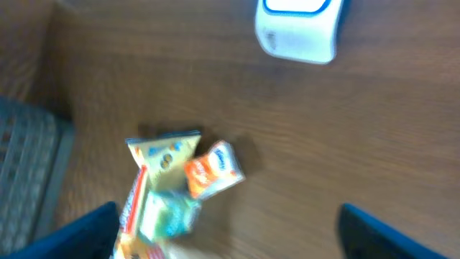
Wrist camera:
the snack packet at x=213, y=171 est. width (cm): 7.1
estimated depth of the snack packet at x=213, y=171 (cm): 29.4
